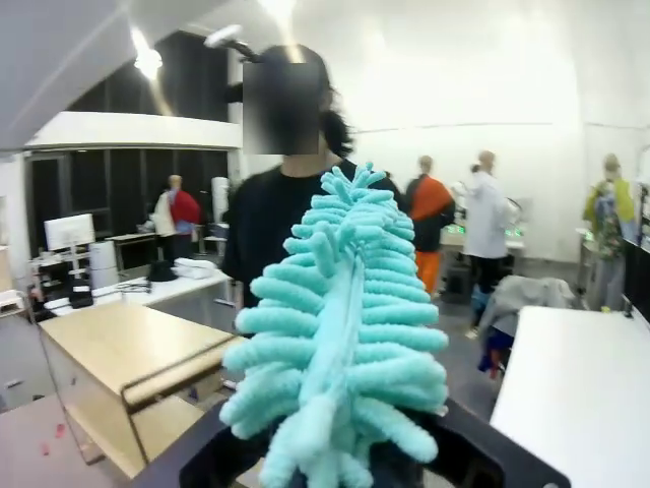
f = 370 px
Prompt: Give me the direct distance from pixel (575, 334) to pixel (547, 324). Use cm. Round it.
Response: approx. 13 centimeters

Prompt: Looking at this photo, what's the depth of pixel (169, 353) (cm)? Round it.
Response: approx. 44 centimeters

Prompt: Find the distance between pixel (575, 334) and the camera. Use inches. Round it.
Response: approx. 43 inches

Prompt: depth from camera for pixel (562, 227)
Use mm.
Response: approx. 4816 millimeters

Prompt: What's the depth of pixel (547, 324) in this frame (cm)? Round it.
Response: approx. 121 centimeters

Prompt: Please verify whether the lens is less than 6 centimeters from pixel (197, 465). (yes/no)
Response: no

